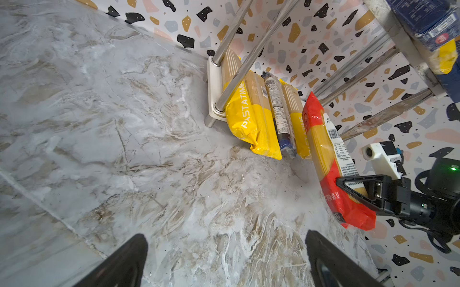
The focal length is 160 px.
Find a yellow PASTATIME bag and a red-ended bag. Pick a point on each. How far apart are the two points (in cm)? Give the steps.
Yellow PASTATIME bag: at (241, 122), depth ≈ 32.6 cm
Red-ended bag: at (334, 164), depth ≈ 34.0 cm
Difference across the image ≈ 21.3 cm
Depth difference = 34.0 - 32.6 = 1.4 cm
Total distance = √(difference across the image² + depth difference²) = √(21.3² + 1.4²) = 21.3 cm
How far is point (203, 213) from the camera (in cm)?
32.8
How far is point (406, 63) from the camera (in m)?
0.583
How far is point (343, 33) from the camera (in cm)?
59.6
